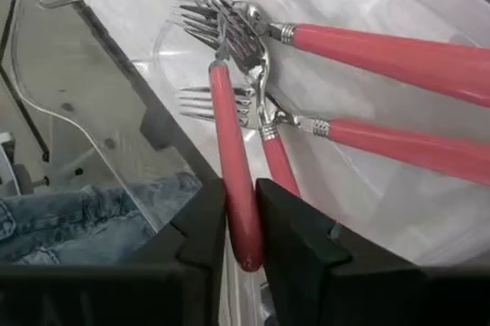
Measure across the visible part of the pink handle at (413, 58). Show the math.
True size ≈ 1.9 cm
Edges: (410, 83), (416, 39)
Size in the image = √((416 - 410)² + (83 - 39)²) = 44 px
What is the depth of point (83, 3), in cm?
33.5
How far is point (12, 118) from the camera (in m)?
2.454
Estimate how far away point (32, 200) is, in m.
0.827
